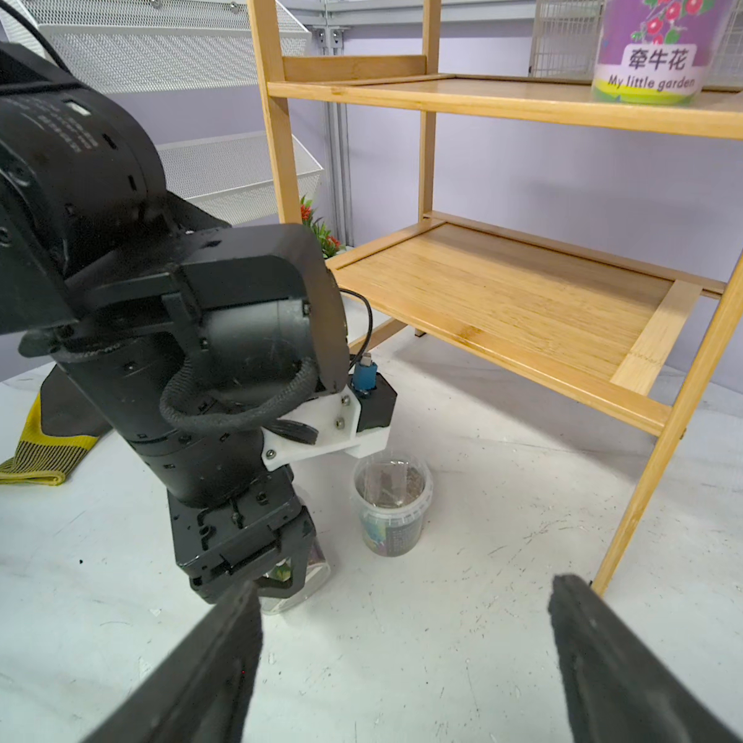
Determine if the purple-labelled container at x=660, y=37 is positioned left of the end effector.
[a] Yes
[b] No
b
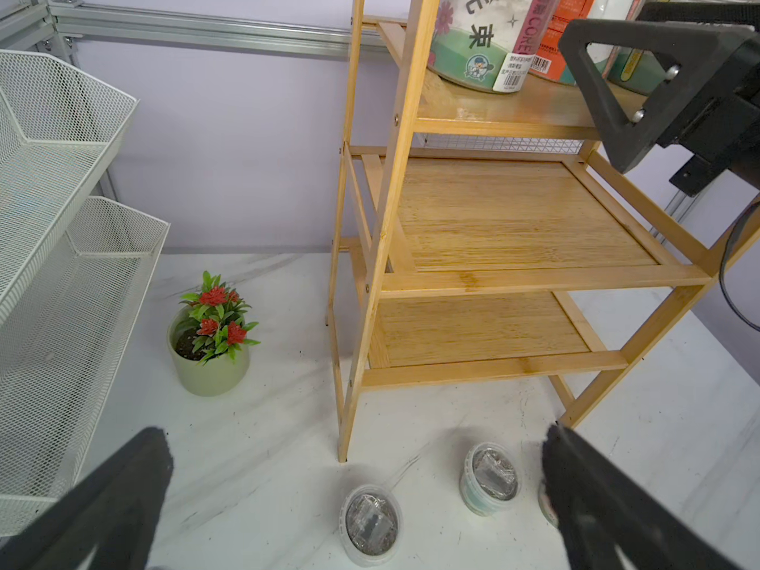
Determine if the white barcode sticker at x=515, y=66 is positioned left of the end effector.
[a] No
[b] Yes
a
